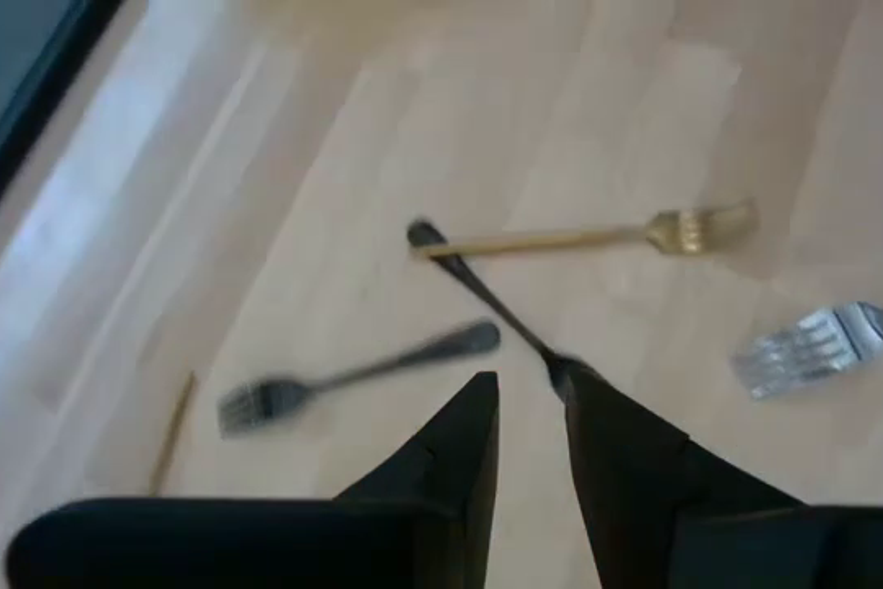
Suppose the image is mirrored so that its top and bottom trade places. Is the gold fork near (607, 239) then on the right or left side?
right

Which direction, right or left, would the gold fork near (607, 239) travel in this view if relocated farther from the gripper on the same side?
right

